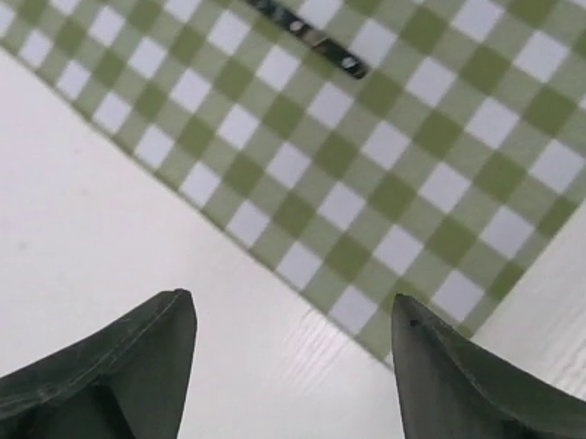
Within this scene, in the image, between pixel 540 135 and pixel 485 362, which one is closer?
pixel 485 362

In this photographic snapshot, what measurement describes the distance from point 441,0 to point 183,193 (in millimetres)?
222

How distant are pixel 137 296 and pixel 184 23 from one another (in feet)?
0.68

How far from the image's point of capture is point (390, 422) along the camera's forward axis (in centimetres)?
36.5

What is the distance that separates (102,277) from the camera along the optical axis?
44.0 cm

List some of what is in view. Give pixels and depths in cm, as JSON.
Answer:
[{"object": "silver fork", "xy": [273, 9], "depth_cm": 39.9}]

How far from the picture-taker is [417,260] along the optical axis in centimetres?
36.6

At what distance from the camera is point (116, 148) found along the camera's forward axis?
1.450 feet

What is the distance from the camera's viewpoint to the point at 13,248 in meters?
0.47

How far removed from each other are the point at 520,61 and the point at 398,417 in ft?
0.79

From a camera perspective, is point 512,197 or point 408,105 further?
point 408,105

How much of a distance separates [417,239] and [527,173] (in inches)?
3.12

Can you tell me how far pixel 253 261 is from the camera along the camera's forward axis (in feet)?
1.32

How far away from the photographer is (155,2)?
438 mm

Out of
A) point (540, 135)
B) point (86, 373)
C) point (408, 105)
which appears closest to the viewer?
point (86, 373)

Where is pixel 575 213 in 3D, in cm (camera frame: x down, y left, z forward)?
(-0.3, -17.1, 33.8)

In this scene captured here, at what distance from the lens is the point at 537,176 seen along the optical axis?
1.136 feet

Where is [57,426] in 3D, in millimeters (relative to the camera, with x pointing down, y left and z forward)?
(26, 30, 71)
